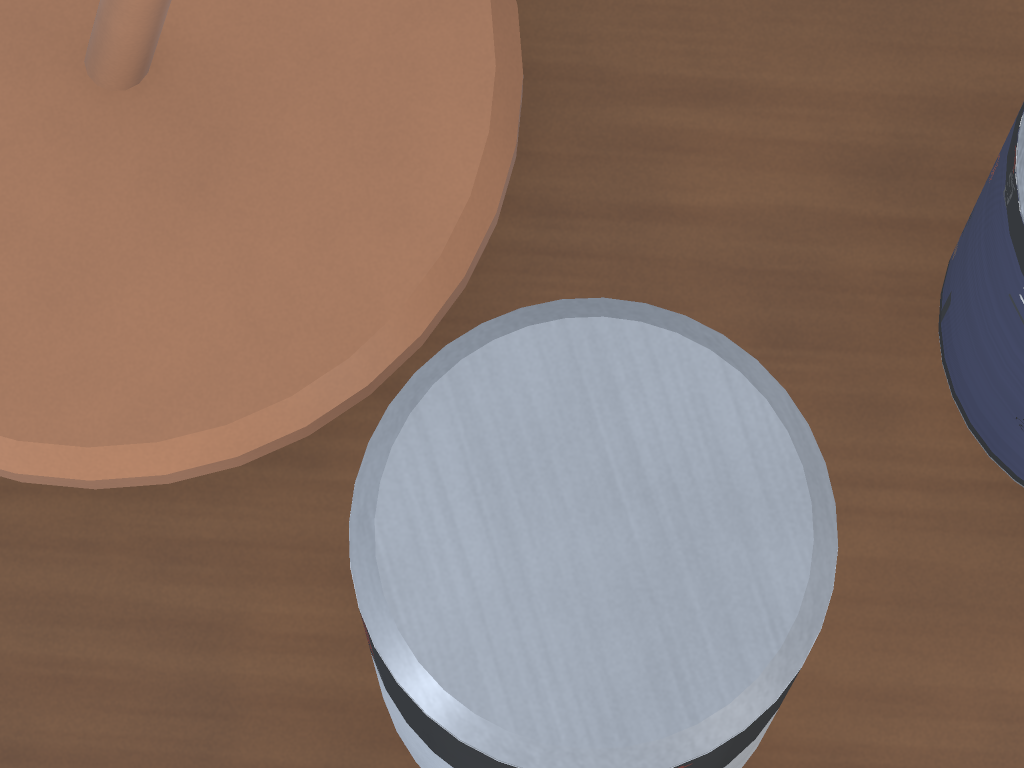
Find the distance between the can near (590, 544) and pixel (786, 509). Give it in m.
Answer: 0.030 meters.
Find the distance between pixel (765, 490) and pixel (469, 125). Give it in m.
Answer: 0.134 meters.
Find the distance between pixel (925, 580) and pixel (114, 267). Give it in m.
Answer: 0.157 meters.
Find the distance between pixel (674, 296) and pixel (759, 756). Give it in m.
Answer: 0.086 meters.
